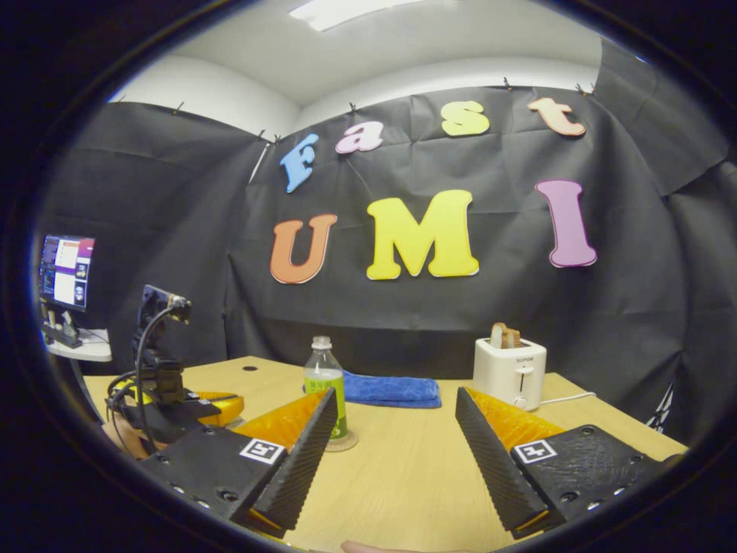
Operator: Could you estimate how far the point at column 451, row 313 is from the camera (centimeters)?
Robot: About 68 cm
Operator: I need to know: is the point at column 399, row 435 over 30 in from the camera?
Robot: No
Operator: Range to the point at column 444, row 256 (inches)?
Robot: About 28 in
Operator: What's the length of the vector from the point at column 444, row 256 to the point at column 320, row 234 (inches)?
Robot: About 20 in
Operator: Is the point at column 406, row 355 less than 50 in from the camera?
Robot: Yes
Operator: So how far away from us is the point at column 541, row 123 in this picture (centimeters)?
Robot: About 62 cm
